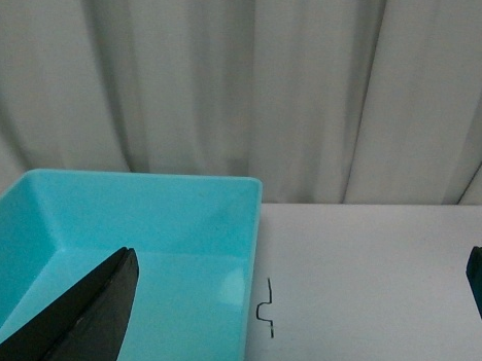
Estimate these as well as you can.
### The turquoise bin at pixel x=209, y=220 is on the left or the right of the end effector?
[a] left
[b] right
a

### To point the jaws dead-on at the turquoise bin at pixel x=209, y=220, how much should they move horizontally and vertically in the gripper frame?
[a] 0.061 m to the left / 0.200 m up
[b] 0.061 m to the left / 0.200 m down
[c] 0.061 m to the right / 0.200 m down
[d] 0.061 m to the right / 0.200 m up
b

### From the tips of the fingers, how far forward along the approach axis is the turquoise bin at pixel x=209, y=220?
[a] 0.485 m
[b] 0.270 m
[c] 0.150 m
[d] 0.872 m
b

